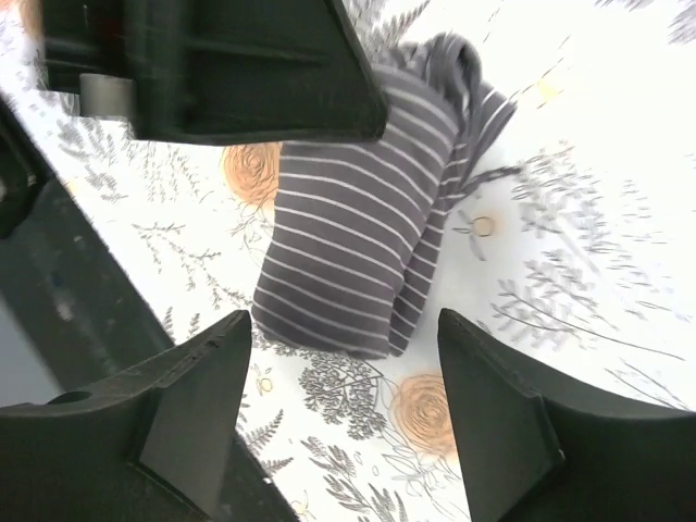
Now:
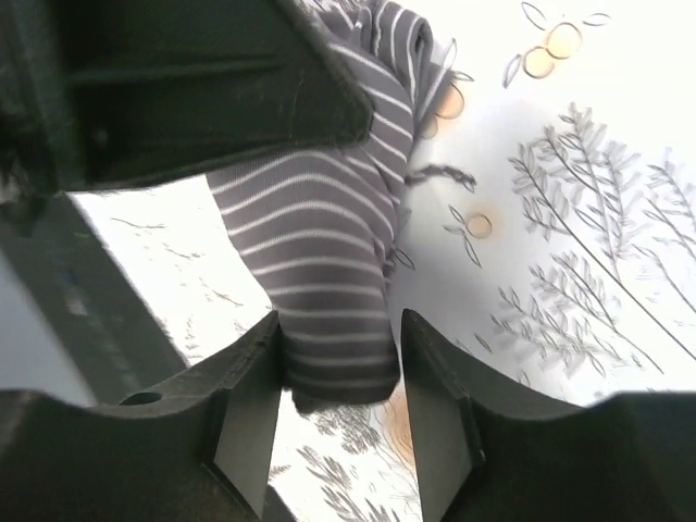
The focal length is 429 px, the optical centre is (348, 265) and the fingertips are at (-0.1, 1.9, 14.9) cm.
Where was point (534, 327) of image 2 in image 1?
[527, 312]
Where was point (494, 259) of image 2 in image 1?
[495, 255]
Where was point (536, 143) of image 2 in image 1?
[531, 160]
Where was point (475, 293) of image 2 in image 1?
[478, 284]
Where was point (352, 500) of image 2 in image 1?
[355, 486]
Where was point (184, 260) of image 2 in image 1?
[194, 260]
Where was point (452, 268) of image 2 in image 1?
[459, 263]
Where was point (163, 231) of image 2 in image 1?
[174, 232]
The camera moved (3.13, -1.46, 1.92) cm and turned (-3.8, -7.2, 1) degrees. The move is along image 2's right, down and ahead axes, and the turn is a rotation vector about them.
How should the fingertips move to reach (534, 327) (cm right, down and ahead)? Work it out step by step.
Match in image 1: (527, 312)
Lens distortion: small
With the camera's turn undone = (527, 312) rotated by (3.8, 7.2, -1) degrees = (594, 282)
Shift in x = 594 - 534 = 60 px
Pixels from centre = 594 - 348 = 246 px
Depth = (focal length * move right - pixels from centre * move ahead) / shift = (429 * 3.13 - 246 * 1.92) / 60 = (1342.77 - 472.32) / 60 = 870.45 / 60 = 14.5 cm
Right of the camera = (x - centre x) * depth / focal length = (534 - 348) * 14.5 / 429 = 6.3 cm
Down from the camera = (y - centre y) * depth / focal length = (327 - 265) * 14.5 / 429 = 2.1 cm
From the fingertips = (right, down, depth) - fingertips = (6.3, 2.1, 14.5) - (-0.1, 1.9, 14.9) = (6.4, 0.2, -0.4) cm
Between the fingers? no
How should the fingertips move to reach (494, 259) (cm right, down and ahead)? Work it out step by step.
Match in image 1: (495, 255)
Lens distortion: small
With the camera's turn undone = (495, 255) rotated by (3.8, 7.2, -1) degrees = (559, 222)
Shift in x = 559 - 494 = 65 px
Pixels from centre = 559 - 348 = 211 px
Depth = (focal length * move right - pixels from centre * move ahead) / shift = (429 * 3.13 - 211 * 1.92) / 65 = (1342.77 - 405.12) / 65 = 937.65 / 65 = 14.4 cm
Right of the camera = (x - centre x) * depth / focal length = (494 - 348) * 14.4 / 429 = 4.9 cm
Down from the camera = (y - centre y) * depth / focal length = (259 - 265) * 14.4 / 429 = -0.2 cm
From the fingertips = (right, down, depth) - fingertips = (4.9, -0.2, 14.4) - (-0.1, 1.9, 14.9) = (5.0, -2.1, -0.5) cm
Between the fingers? no
